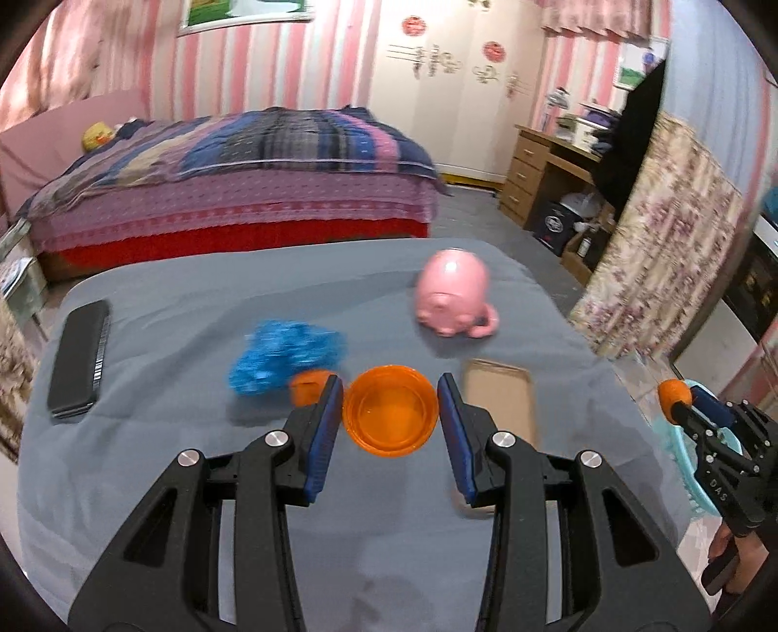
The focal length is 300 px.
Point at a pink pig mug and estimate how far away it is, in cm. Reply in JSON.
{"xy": [452, 302], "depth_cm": 29.0}
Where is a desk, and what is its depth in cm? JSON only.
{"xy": [550, 166], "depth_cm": 167.9}
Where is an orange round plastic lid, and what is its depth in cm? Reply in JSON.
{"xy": [389, 417], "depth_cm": 11.4}
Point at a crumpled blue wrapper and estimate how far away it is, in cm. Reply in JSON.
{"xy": [285, 358], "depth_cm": 22.8}
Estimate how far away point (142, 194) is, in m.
0.800
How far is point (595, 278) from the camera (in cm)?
81.6
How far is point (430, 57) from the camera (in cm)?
176.2
